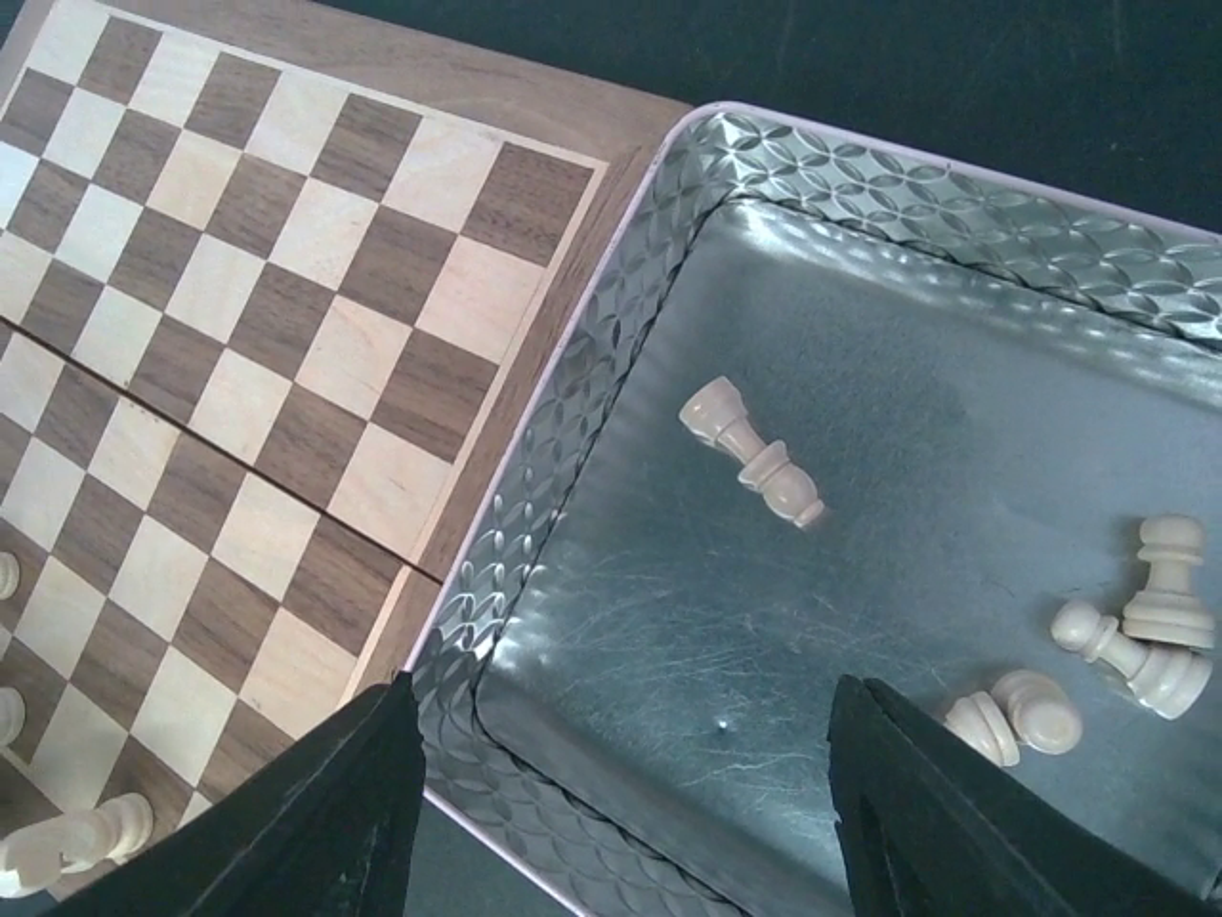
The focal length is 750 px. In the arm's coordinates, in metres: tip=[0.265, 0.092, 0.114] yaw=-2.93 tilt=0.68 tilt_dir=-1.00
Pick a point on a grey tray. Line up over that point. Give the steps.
Grey tray: pixel (905, 310)
Where the gripper would land: (733, 657)
Offset right in the picture: about 0.047 m
Offset up in the picture: about 0.087 m
Picture right, in the arm's axes = (cos(yaw), sin(yaw)) = (cos(-2.93), sin(-2.93)) = (-0.978, -0.210)
Picture up, in the arm's axes = (-sin(yaw), cos(yaw)) = (0.210, -0.978)
Move = offset right * picture right + offset up * picture up = 0.047 * (-0.978, -0.210) + 0.087 * (0.210, -0.978) = (-0.028, -0.095) m
New position = tip + move = (0.265, 0.092) + (-0.028, -0.095) = (0.237, -0.003) m
Distance to move = sqrt((-0.028)^2 + (-0.095)^2) = 0.099 m
Lined up to begin with (within 0.02 m)? 0.099 >= 0.02, so no
